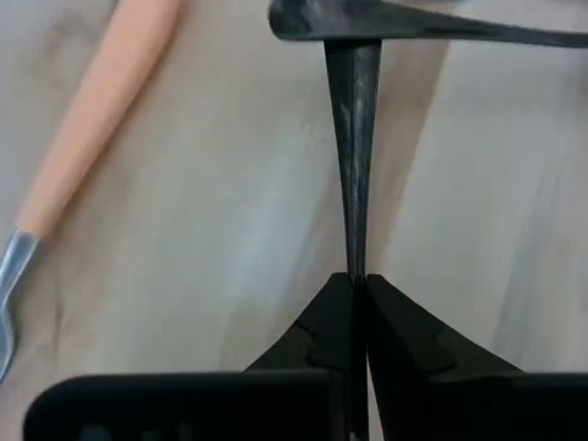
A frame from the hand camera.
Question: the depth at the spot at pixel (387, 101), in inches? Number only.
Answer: 5.6

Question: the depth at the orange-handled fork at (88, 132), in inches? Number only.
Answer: 5.4

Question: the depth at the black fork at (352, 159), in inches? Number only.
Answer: 4.1

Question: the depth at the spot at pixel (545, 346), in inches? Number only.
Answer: 4.9

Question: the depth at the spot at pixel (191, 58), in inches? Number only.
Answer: 5.9

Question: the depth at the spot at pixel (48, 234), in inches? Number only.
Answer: 5.5

